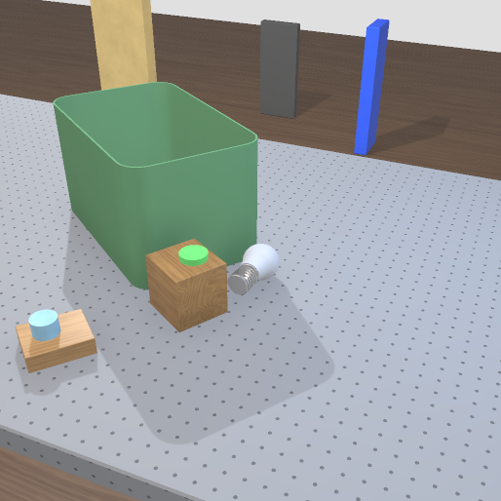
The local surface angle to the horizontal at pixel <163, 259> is 0 deg.
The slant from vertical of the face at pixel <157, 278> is 0 deg.
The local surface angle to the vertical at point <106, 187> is 0 deg.
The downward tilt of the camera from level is 32 deg.
